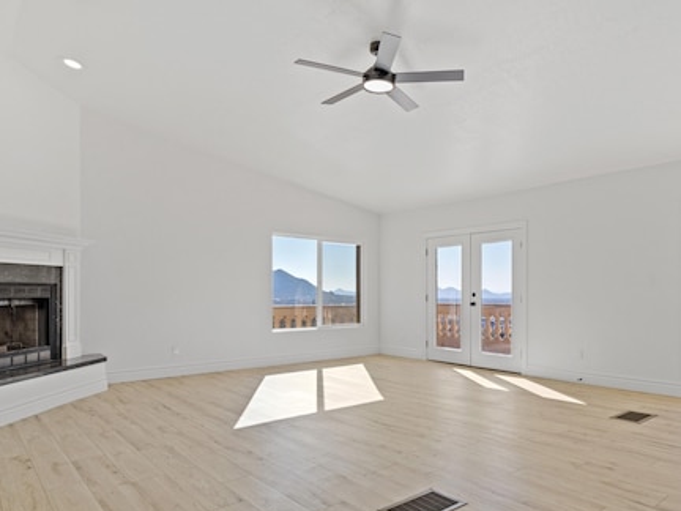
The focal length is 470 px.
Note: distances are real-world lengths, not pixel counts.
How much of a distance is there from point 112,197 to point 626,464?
6.00m

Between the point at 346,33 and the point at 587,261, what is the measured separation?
386 centimetres

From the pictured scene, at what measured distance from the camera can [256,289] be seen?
23.2 feet

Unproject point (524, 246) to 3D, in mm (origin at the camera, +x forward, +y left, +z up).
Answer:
(6184, -2516, 116)

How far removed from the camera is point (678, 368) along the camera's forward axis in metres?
4.58

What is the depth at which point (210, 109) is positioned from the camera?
5445mm

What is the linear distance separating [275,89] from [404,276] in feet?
13.7

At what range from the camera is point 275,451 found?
3.29 meters

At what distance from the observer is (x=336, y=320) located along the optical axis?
800cm

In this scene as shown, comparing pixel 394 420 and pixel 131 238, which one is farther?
pixel 131 238

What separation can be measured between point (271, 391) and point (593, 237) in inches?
166

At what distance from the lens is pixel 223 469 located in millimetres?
2996

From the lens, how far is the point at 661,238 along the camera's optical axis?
15.8 feet

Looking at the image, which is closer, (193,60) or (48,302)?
(193,60)

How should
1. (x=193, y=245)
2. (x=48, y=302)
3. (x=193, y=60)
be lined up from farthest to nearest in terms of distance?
1. (x=193, y=245)
2. (x=48, y=302)
3. (x=193, y=60)

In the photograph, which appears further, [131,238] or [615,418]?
[131,238]

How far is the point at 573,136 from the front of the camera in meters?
4.58

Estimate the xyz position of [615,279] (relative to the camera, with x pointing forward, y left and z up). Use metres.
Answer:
(5.16, -3.22, -0.28)

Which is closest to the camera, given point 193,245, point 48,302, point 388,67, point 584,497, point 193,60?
point 584,497

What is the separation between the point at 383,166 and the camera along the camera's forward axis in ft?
20.4

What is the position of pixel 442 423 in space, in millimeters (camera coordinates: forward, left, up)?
(3878, -880, -1447)

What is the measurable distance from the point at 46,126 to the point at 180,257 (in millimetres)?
1995

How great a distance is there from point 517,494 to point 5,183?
541 cm
